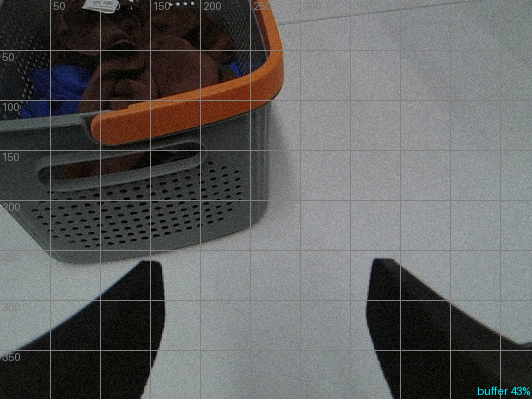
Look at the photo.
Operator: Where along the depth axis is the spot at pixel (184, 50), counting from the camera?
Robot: Approx. 19.2 in
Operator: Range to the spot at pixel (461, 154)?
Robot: Approx. 19.8 in
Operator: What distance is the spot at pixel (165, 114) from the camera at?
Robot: Approx. 10.8 in
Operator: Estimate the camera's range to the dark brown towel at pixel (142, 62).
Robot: Approx. 17.6 in
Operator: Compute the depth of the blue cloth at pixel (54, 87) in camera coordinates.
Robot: Approx. 17.8 in
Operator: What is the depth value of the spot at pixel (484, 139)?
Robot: Approx. 20.4 in
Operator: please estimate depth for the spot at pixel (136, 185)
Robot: Approx. 12.9 in
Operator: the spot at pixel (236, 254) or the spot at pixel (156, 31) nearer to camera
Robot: The spot at pixel (236, 254)
